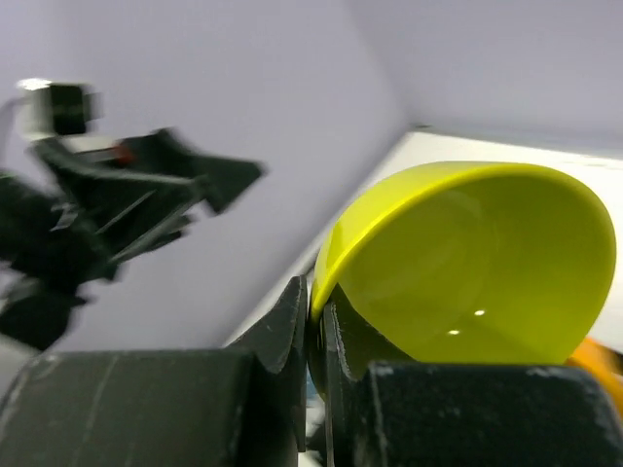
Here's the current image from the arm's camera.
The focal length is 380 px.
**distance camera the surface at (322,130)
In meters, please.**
Approximately 0.839 m

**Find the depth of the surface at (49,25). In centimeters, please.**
Approximately 55.5 cm

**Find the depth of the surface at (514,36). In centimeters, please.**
Approximately 53.8 cm

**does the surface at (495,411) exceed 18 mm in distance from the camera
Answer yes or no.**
Yes

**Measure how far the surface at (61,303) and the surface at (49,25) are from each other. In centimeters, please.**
Approximately 45.6 cm

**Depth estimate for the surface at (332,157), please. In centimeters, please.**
Approximately 87.4 cm

